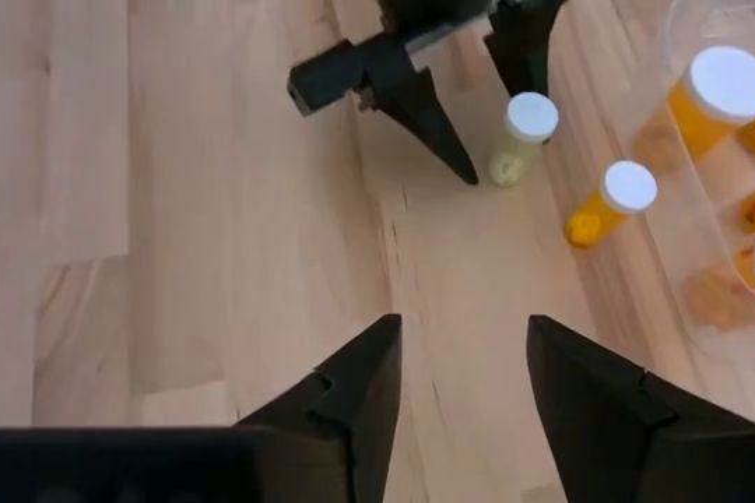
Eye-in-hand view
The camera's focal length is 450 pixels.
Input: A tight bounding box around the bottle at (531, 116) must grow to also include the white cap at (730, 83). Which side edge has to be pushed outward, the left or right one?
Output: right
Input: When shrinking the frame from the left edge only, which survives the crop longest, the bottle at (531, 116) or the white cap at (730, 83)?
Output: the white cap
